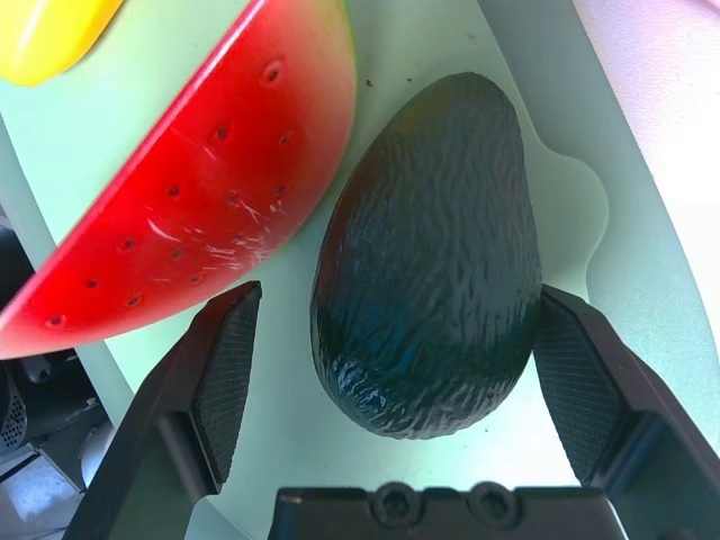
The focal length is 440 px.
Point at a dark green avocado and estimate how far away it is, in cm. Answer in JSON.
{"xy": [433, 258], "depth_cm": 8.9}
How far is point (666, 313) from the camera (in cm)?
11.8
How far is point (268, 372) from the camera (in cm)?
16.4
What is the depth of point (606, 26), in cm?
11.2
